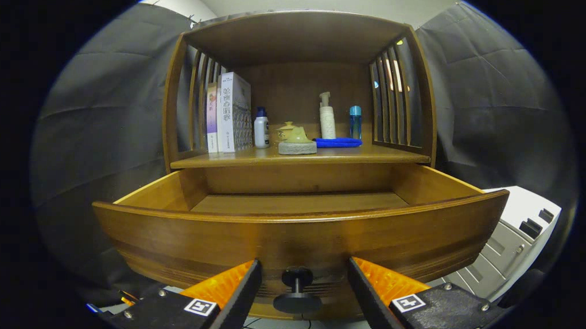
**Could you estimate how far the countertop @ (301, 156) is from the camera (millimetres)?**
About 326mm.

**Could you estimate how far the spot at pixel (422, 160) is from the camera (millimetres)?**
About 304mm.

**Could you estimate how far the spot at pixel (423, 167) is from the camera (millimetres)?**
About 295mm.

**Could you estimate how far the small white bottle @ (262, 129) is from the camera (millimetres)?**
About 521mm.

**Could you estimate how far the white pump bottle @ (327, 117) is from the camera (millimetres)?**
About 551mm.

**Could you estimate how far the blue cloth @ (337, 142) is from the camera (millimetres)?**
About 489mm.

